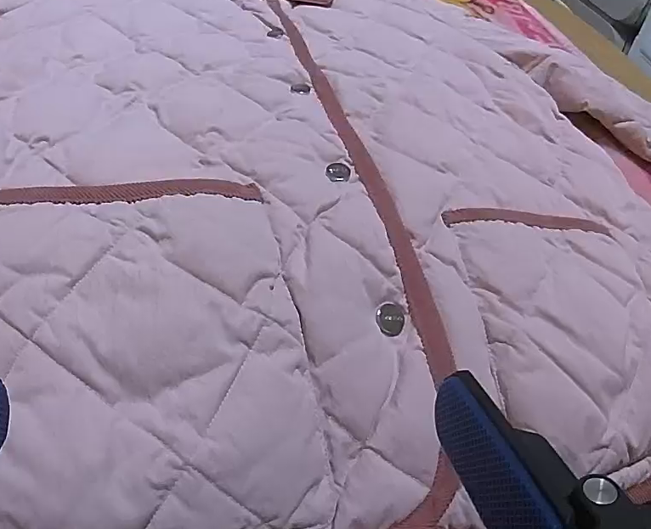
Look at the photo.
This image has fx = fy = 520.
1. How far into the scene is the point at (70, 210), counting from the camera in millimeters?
216
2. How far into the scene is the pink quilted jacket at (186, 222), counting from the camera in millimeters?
227
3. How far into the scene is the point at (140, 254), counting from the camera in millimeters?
211
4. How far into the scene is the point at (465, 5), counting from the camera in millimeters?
701
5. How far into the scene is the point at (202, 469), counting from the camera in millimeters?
176
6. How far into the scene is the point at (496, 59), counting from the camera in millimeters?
484
